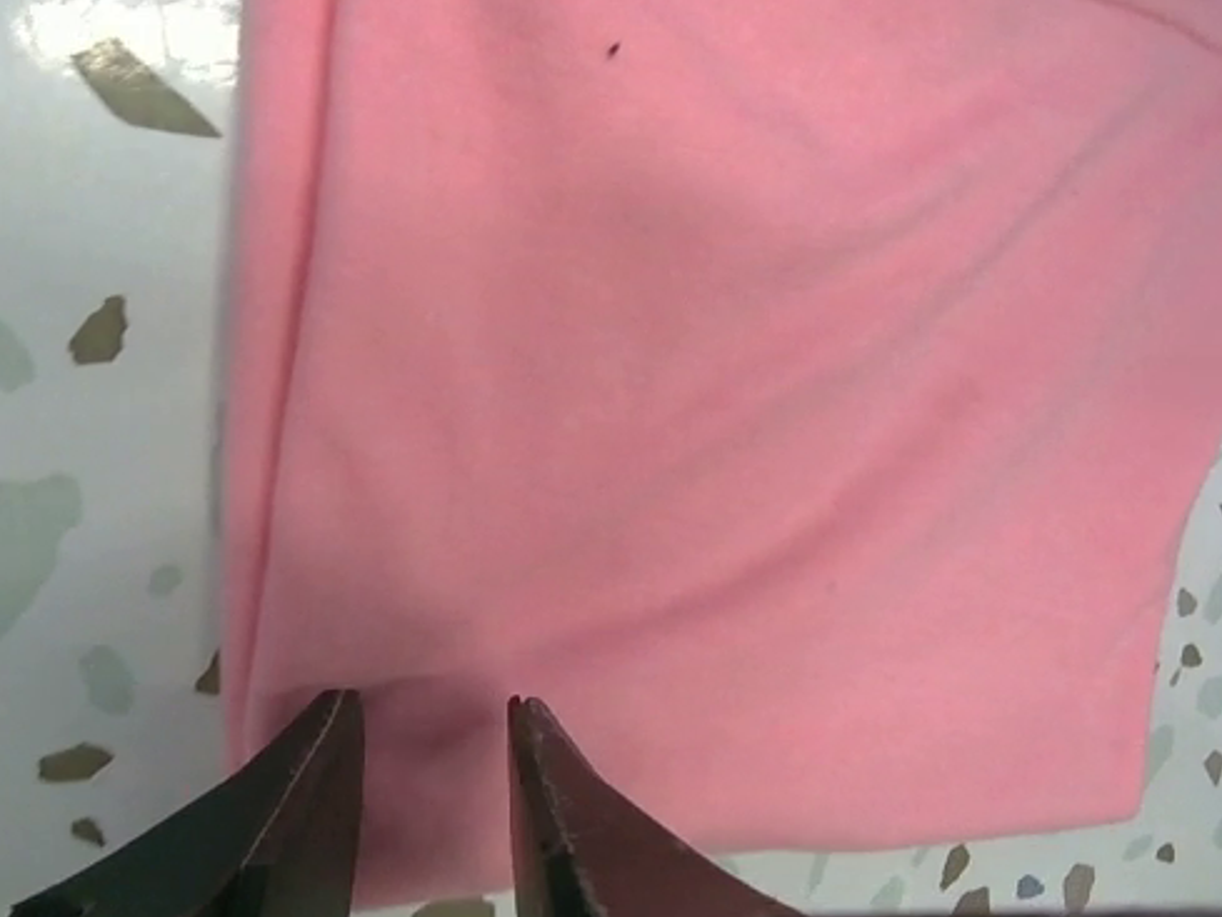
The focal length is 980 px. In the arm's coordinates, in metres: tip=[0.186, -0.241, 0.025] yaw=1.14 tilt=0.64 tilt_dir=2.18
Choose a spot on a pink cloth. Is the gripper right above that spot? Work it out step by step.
Pink cloth: pixel (745, 338)
Where the gripper would land: (412, 687)
Gap right in the image ~ 0.059 m
Gap up in the image ~ 0.054 m
Image right, in the arm's axes = (cos(yaw), sin(yaw)) = (cos(1.14), sin(1.14)) = (0.418, 0.909)
Image up, in the arm's axes = (-sin(yaw), cos(yaw)) = (-0.909, 0.418)
Move = gap right * image right + gap up * image up = 0.059 * (0.418, 0.909) + 0.054 * (-0.909, 0.418) = (-0.024, 0.076) m
Target = tip + move = (0.186, -0.241) + (-0.024, 0.076) = (0.162, -0.165) m
Distance to move = sqrt((-0.024)**2 + 0.076**2) = 0.080 m
Lined up (within 0.02 m)? 0.080 >= 0.02, so no
